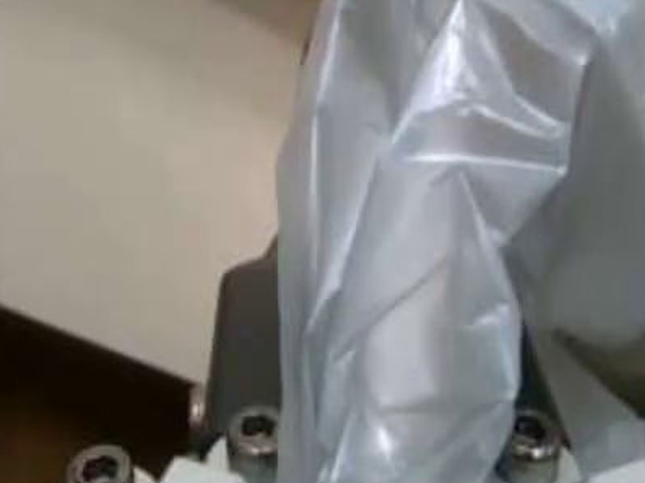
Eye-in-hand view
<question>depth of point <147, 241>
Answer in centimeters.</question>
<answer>31.4 cm</answer>
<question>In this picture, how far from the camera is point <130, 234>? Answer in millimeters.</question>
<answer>311 mm</answer>
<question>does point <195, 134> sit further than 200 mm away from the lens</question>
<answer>yep</answer>
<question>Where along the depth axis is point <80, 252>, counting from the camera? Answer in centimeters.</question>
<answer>31.0 cm</answer>
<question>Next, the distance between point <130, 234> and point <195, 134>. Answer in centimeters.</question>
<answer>4.1 cm</answer>
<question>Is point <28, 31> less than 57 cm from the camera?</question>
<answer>yep</answer>
